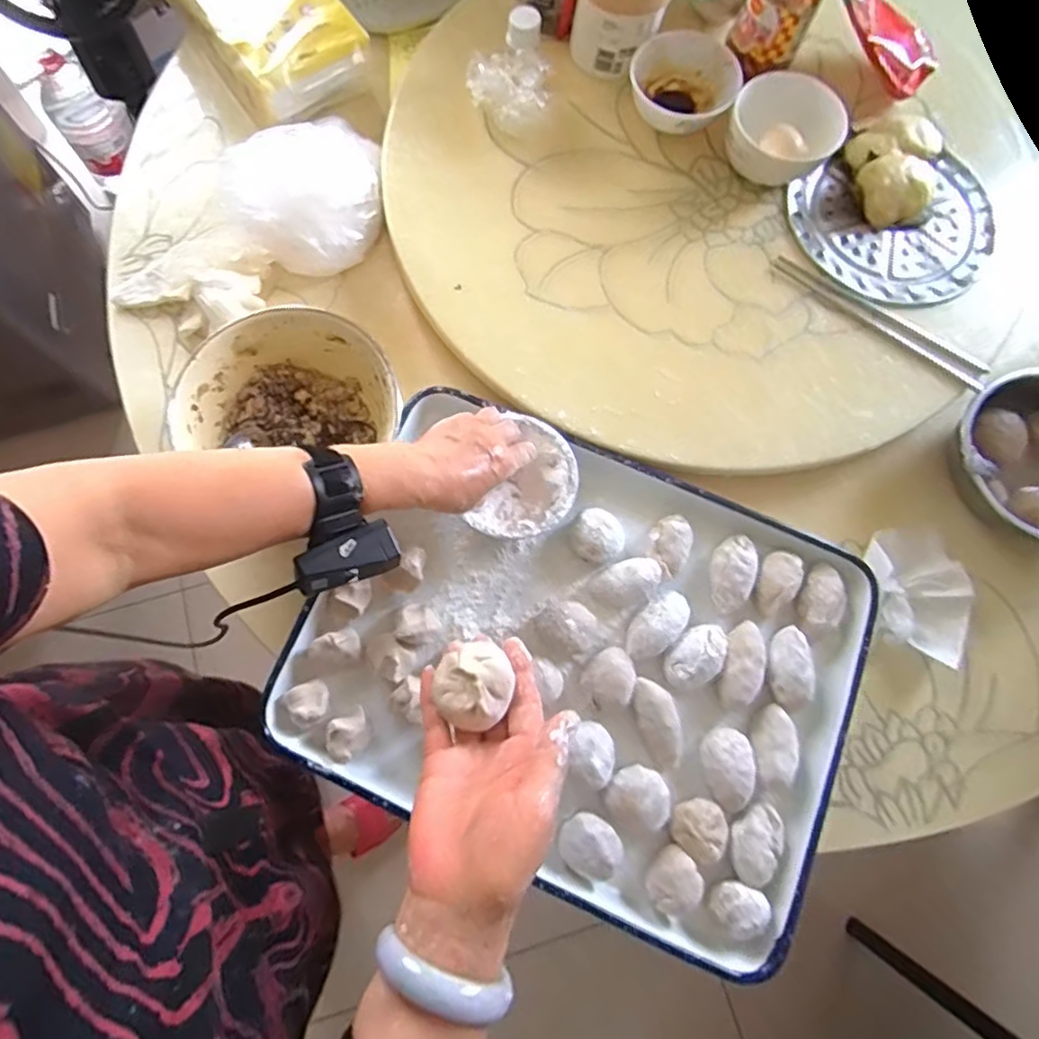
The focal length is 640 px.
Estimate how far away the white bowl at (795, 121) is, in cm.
65.9
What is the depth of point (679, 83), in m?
0.665
